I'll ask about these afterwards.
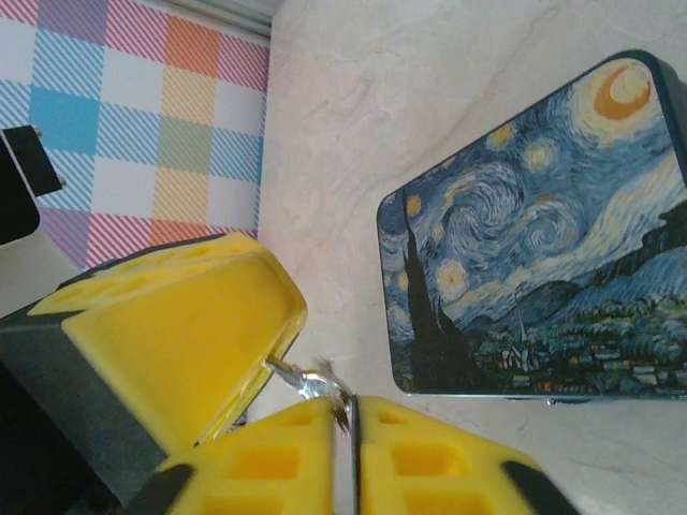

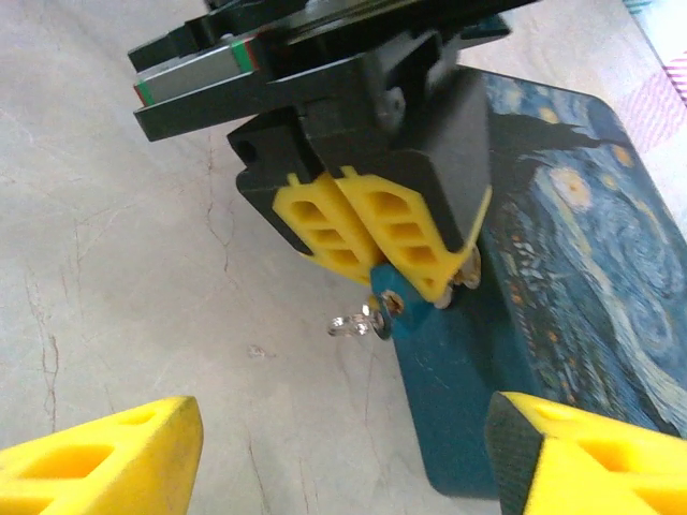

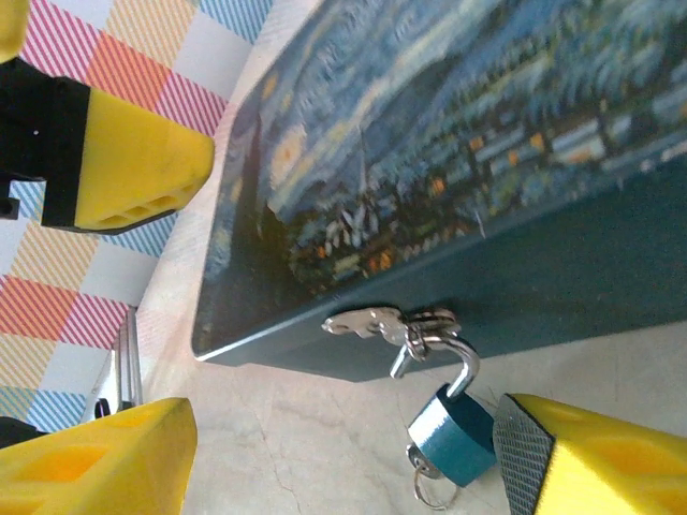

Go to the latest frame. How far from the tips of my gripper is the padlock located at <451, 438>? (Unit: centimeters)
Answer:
approximately 4.6cm
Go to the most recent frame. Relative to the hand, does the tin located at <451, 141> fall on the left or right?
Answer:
right
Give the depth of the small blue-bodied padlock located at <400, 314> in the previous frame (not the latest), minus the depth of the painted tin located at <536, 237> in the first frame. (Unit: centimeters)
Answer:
-5.2cm
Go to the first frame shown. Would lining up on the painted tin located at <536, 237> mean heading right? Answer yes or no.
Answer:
yes
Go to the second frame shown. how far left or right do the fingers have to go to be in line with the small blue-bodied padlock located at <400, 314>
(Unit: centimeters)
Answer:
1.8cm to the right
